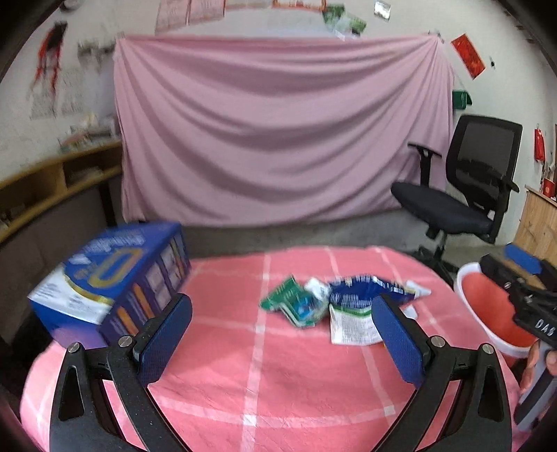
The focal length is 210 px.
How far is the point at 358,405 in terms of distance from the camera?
0.12 meters

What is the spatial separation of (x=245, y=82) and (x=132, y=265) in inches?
37.85

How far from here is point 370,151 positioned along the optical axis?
95.2 cm

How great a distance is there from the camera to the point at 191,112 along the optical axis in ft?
2.64

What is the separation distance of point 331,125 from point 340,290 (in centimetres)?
90.2

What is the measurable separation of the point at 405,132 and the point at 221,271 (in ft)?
3.67

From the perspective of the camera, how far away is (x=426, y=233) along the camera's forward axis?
0.81 metres

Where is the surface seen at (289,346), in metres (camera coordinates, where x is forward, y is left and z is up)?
(0.179, -0.009, -0.103)

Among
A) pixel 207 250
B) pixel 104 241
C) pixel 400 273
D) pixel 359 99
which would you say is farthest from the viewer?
pixel 207 250

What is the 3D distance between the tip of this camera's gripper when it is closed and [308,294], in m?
0.13

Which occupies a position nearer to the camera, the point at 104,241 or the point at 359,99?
the point at 104,241

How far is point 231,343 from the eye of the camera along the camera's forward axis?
0.582 feet

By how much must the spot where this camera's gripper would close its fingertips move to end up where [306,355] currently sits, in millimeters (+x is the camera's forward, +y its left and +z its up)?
(40, -25, -74)

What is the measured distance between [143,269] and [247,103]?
91.7 centimetres

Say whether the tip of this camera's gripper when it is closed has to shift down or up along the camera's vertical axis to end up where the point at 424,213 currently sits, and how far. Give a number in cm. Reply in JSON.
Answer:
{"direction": "up", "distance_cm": 11.3}

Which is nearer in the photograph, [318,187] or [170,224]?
[170,224]

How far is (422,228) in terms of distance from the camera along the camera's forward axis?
4.068 feet

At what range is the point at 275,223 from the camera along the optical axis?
108.4 cm

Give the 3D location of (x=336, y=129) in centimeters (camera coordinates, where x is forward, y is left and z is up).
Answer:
(90.6, -27.1, 50.3)

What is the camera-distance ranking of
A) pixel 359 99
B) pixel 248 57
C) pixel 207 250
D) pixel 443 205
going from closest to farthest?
pixel 443 205, pixel 248 57, pixel 359 99, pixel 207 250

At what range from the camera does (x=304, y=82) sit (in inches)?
31.74

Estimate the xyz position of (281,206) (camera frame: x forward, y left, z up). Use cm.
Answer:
(105.1, -1.3, 14.1)

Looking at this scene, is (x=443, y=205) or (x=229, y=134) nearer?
(x=443, y=205)

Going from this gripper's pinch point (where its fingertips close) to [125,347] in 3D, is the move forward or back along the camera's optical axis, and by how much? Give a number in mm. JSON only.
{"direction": "back", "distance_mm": 75}

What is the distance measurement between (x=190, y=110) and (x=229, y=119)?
195mm

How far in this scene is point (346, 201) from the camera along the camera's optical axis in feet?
3.46

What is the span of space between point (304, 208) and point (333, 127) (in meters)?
0.43
